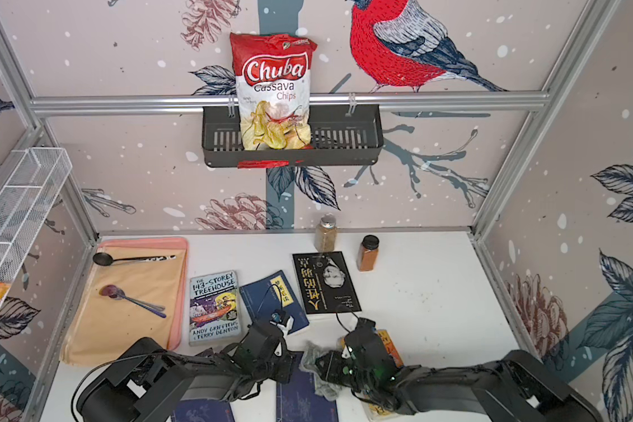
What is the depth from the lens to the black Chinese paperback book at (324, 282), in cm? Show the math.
True size ≈ 14.8 cm
Edge pixels: (299, 289), (350, 276)
Size in pixels = √((350 - 299)² + (289 - 276)²) = 53 px
Focal length ≈ 410 px
Distance from the camera = focal length × true size / size in pixels = 410 × 14.8 / 53 = 114.5 cm
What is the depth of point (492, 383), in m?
0.49
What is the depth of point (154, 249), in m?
1.18
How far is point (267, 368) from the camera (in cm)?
81.9
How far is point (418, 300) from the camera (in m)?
1.07
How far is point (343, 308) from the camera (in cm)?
104.3
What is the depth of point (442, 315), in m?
1.05
